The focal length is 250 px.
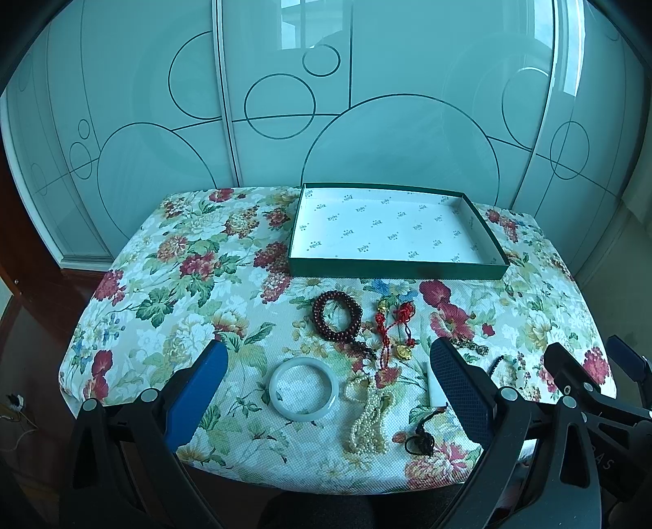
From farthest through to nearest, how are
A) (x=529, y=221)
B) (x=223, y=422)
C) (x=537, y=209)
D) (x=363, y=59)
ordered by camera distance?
(x=537, y=209), (x=529, y=221), (x=363, y=59), (x=223, y=422)

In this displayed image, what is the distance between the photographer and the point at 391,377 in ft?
0.785

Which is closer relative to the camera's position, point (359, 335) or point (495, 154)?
point (359, 335)

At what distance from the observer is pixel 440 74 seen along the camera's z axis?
348mm

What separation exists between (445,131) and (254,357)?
54.3cm

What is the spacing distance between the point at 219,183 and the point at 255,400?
52.9 cm

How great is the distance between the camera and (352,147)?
0.492 m

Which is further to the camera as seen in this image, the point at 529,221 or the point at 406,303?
the point at 529,221

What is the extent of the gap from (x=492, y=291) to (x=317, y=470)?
333 millimetres

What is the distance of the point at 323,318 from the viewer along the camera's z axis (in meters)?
0.289

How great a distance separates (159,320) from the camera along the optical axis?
284mm

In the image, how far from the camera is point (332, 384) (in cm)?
23.4

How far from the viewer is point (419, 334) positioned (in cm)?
27.4

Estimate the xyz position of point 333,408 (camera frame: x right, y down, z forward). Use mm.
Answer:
(7, 141, 217)

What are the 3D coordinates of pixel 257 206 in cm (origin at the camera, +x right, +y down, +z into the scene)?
(-13.4, -11.3, 46.7)

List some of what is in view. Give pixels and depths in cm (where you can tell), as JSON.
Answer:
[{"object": "pearl strand", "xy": [367, 415]}, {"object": "pale jade bangle", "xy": [304, 388]}, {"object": "flowered cloth", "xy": [183, 277], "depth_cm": 33.9}, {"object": "dark red bead bracelet", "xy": [337, 316]}, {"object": "empty green box", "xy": [398, 271], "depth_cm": 32.4}, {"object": "red cord charm", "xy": [383, 329]}]

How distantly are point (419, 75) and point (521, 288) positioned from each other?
43.4 centimetres

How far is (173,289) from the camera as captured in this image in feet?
1.056
